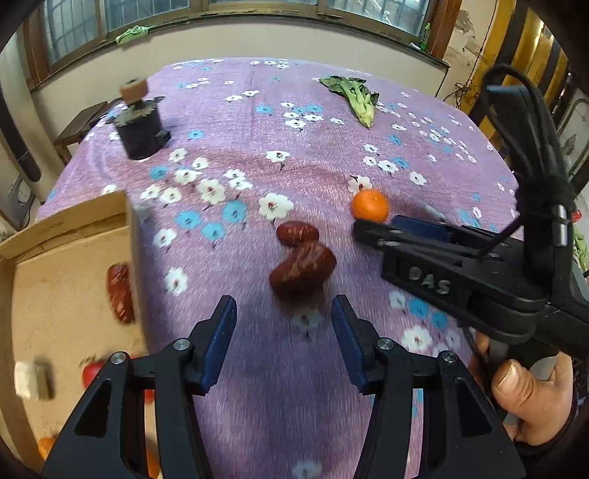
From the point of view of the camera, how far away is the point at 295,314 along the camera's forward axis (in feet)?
0.497

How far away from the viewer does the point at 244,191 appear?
0.609 feet

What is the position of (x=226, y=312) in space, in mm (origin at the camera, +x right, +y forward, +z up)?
(-27, 102, -33)

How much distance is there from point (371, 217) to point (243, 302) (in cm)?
12.4

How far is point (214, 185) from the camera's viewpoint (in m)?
0.187

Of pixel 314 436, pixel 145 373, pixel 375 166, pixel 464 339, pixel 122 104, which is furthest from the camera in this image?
pixel 122 104

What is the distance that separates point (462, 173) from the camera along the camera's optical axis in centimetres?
27.2

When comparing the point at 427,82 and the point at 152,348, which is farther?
the point at 427,82

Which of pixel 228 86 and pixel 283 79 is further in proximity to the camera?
pixel 283 79

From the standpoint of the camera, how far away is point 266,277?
0.536 feet

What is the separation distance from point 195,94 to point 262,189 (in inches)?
10.68

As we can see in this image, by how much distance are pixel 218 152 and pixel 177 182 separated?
0.053 m

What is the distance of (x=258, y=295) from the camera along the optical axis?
15.6 cm

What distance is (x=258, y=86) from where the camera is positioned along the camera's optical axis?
32.9 centimetres

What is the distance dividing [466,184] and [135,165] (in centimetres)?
45.1

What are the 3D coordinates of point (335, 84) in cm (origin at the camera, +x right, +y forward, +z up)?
(9.7, 34.0, 29.1)

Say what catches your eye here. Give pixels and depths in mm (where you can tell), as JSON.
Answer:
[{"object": "pale chunk", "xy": [31, 380]}, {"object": "cardboard tray", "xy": [73, 228]}, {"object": "date", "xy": [119, 293], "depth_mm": 121}, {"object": "cork lid", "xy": [134, 91], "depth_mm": 163}]

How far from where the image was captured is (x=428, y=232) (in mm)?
153
